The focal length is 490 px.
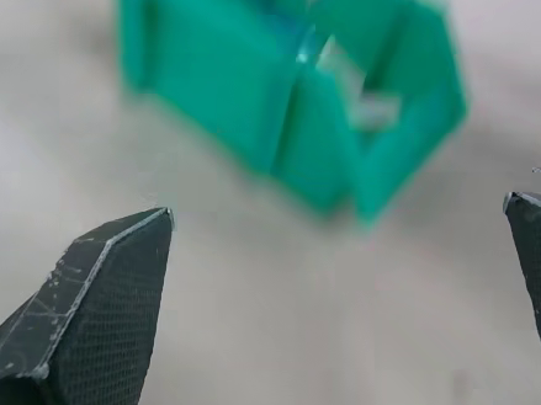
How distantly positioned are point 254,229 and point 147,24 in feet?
0.381

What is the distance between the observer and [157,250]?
94mm

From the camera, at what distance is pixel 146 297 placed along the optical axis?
87mm

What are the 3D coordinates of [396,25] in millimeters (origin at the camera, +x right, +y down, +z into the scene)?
(72, -103, 275)

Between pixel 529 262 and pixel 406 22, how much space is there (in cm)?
21.5

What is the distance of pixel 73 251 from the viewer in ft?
0.244

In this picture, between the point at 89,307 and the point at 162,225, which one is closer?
the point at 89,307

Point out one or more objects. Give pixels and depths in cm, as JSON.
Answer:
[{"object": "bin", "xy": [272, 95], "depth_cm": 20.8}]

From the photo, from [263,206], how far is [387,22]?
142 millimetres

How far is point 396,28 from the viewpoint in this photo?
27.5cm

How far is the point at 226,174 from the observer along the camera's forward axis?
22.5cm

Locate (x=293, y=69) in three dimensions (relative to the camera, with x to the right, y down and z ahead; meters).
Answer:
(0.009, -0.054, 0.195)

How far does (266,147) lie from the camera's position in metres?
0.225

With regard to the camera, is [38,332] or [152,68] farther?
[152,68]

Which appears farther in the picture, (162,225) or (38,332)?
(162,225)

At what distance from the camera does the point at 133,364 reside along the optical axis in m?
0.080

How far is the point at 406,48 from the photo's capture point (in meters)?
0.276
